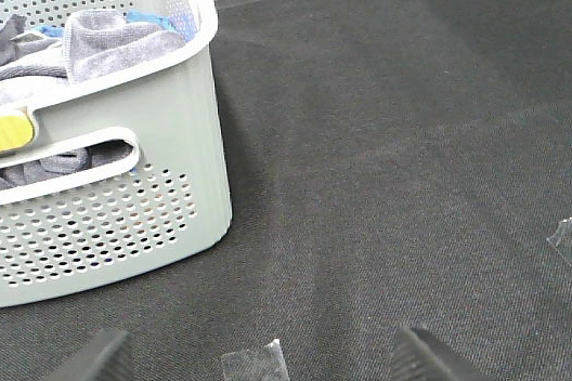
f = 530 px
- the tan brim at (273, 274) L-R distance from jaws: Not in view.
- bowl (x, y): Not in view.
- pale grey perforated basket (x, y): (100, 227)
